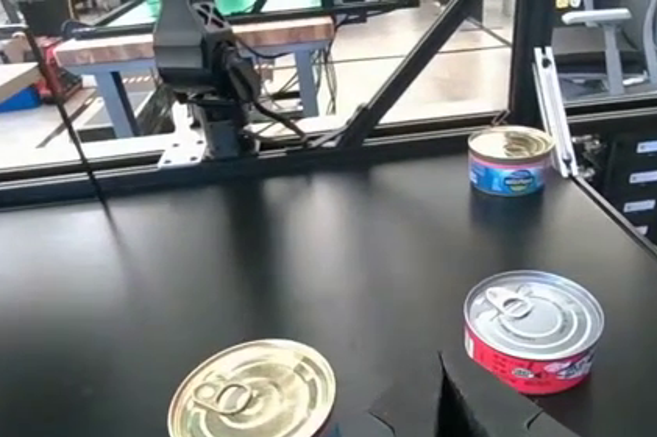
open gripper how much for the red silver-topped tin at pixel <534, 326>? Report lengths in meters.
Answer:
0.082 m.
